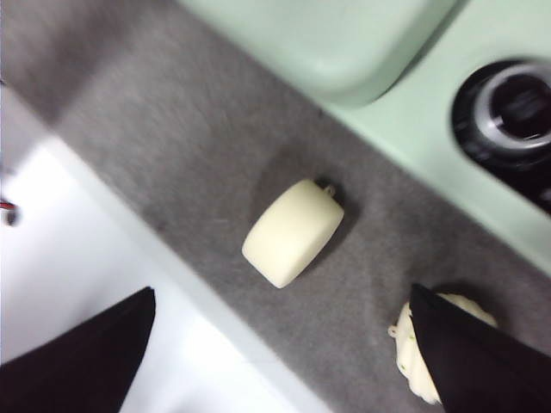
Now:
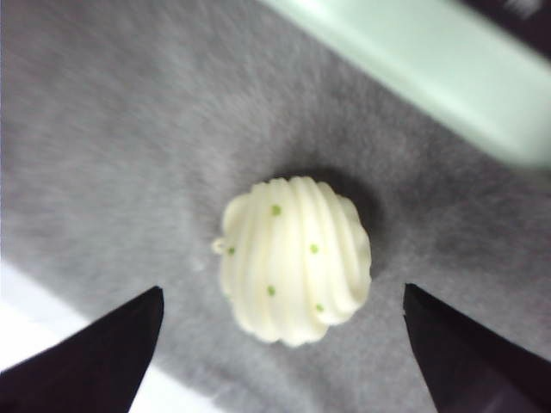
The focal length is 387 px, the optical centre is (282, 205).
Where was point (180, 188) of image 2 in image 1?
[367, 287]
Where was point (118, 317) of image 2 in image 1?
on the gripper
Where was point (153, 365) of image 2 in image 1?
[330, 408]
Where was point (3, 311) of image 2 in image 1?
[231, 352]
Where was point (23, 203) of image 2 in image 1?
[261, 283]
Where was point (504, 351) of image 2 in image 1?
on the gripper
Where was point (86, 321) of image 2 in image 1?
[287, 368]
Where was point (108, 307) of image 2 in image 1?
[304, 360]
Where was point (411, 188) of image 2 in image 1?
[533, 310]
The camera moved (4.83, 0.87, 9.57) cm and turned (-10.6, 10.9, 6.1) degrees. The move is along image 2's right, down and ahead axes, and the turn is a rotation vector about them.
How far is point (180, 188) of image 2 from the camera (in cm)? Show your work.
Same point in image 1: (367, 287)
Lens distortion: small
With the camera's turn undone = (367, 287) rotated by (10.6, -10.9, -6.1) degrees = (295, 208)
Shift in x = 295 - 180 = 115 px
Pixels from centre = 295 - 282 = 13 px
Depth = (focal length · move right - pixels from centre · move ahead) / shift = (387 · 4.83 - 13 · 9.57) / 115 = (1869.21 - 124.41) / 115 = 1744.8 / 115 = 15.2 cm
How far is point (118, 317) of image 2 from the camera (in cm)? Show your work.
Same point in image 1: it moves with the camera, so can't triangulate
Estimated depth ≈ 10.0 cm
